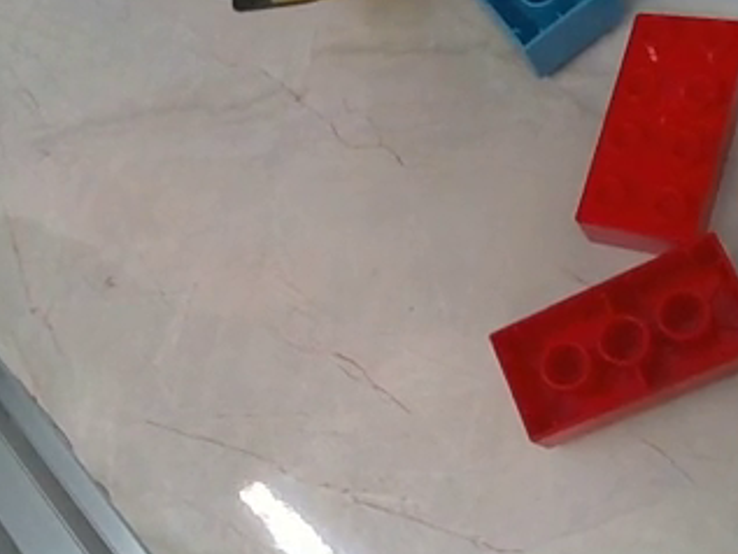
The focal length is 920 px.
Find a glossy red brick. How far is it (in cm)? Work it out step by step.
Position in the image: (671, 327)
Endpoints: (605, 284), (657, 404)
Size in pixels = sqrt((657 - 605)^2 + (404 - 284)^2) = 131 px
Real size ≈ 3.4 cm
Distance from the camera = focal length * real size / size in pixels = 920 * 3.4 / 131 = 23.9 cm
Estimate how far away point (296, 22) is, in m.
0.335
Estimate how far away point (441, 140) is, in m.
0.296
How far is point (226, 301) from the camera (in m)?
0.317
